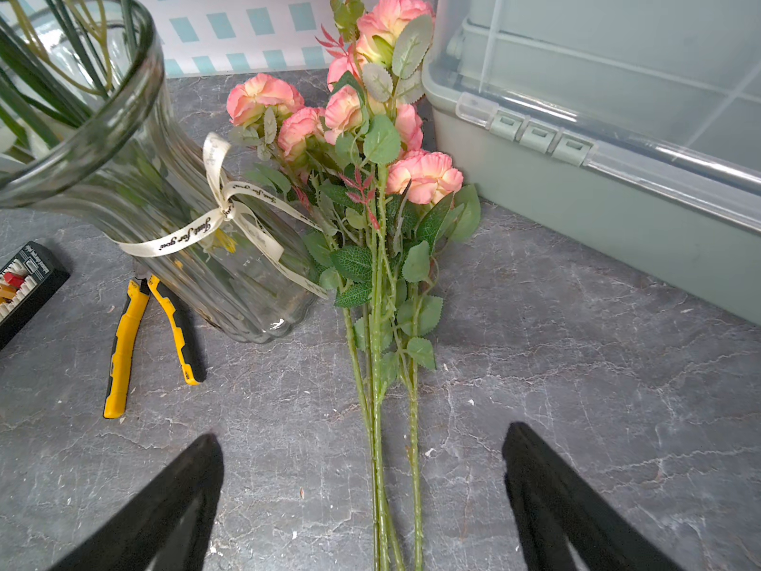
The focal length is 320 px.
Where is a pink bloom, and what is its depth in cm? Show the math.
Pixel: (425, 169)
Edges: (388, 172), (462, 182)
Apparent size = √((462 − 388)² + (182 − 172)²) = 75 px
Actual size ≈ 6.4 cm
Depth = focal length × actual size ÷ apparent size = 320 × 6.4 ÷ 75 = 27.3 cm
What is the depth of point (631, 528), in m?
0.060
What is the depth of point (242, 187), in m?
0.174
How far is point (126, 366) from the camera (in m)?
0.306
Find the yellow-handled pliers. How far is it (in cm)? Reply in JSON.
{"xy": [118, 389], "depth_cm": 29.2}
